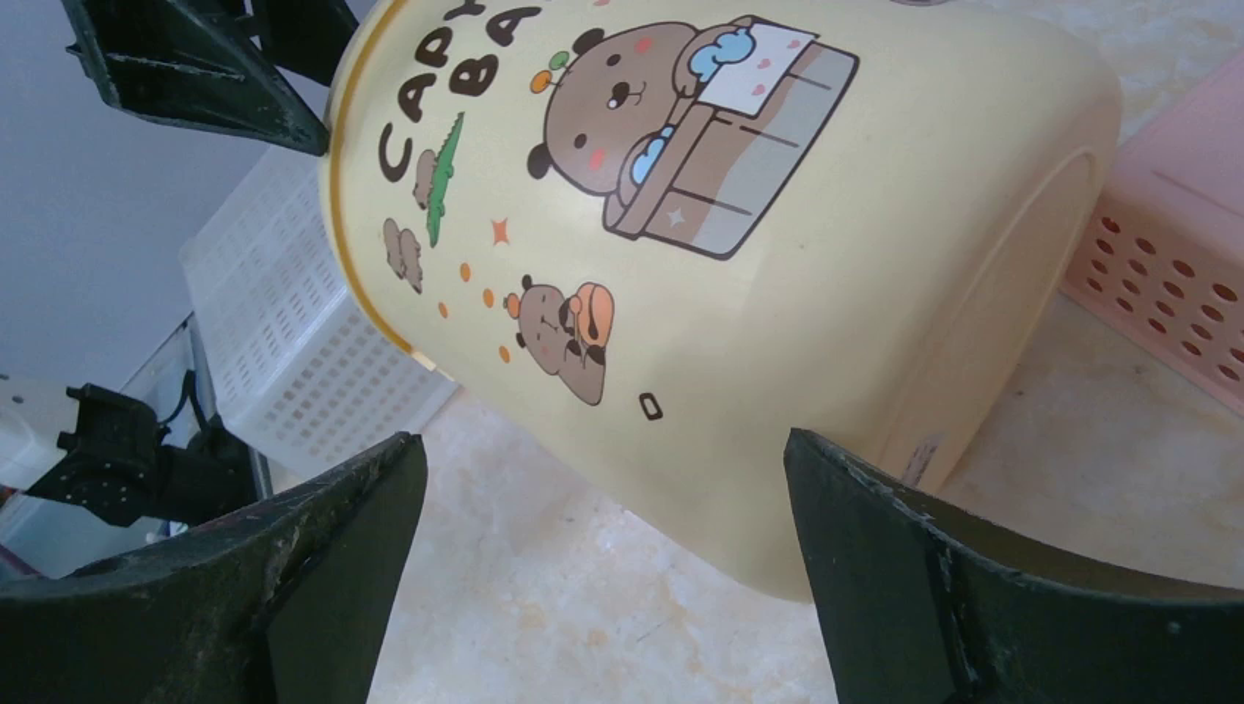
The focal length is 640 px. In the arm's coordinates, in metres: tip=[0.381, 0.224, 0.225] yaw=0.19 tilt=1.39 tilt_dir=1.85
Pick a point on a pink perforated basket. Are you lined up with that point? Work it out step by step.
Pink perforated basket: pixel (1155, 272)
Going straight down, the gripper lands at: (669, 485)
Gap right in the picture ≈ 0.159 m
Gap up in the picture ≈ 0.089 m
Picture right, in the arm's axes = (cos(yaw), sin(yaw)) = (cos(0.19), sin(0.19)) = (0.982, 0.189)
Picture up, in the arm's axes = (-sin(yaw), cos(yaw)) = (-0.189, 0.982)
Move = gap right * picture right + gap up * picture up = 0.159 * (0.982, 0.189) + 0.089 * (-0.189, 0.982) = (0.139, 0.117) m
Goal = tip + move = (0.381, 0.224) + (0.139, 0.117) = (0.520, 0.341) m
Length of the move = sqrt(0.139^2 + 0.117^2) = 0.182 m
Lined up (within 0.02 m)? 0.182 >= 0.02, so no
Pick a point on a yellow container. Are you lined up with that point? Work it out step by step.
Yellow container: pixel (706, 216)
Going straight down, the gripper lands at: (669, 485)
Gap right in the picture ≈ 0.030 m
Gap up in the picture ≈ 0.055 m
Picture right, in the arm's axes = (cos(yaw), sin(yaw)) = (cos(0.19), sin(0.19)) = (0.982, 0.189)
Picture up, in the arm's axes = (-sin(yaw), cos(yaw)) = (-0.189, 0.982)
Move = gap right * picture right + gap up * picture up = 0.030 * (0.982, 0.189) + 0.055 * (-0.189, 0.982) = (0.019, 0.060) m
Goal = tip + move = (0.381, 0.224) + (0.019, 0.060) = (0.400, 0.284) m
Length of the move = sqrt(0.019^2 + 0.060^2) = 0.063 m
Lined up (within 0.02 m)? 0.063 >= 0.02, so no
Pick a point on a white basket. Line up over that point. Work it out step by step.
White basket: pixel (322, 389)
Going straight down, the gripper lands at: (669, 485)
Gap right in the picture ≈ -0.314 m
Gap up in the picture ≈ 0.147 m
Picture right, in the arm's axes = (cos(yaw), sin(yaw)) = (cos(0.19), sin(0.19)) = (0.982, 0.189)
Picture up, in the arm's axes = (-sin(yaw), cos(yaw)) = (-0.189, 0.982)
Move = gap right * picture right + gap up * picture up = -0.314 * (0.982, 0.189) + 0.147 * (-0.189, 0.982) = (-0.336, 0.085) m
Goal = tip + move = (0.381, 0.224) + (-0.336, 0.085) = (0.045, 0.309) m
Length of the move = sqrt((-0.336)^2 + 0.085^2) = 0.347 m
Already lined up (within 0.02 m)? 0.347 >= 0.02, so no
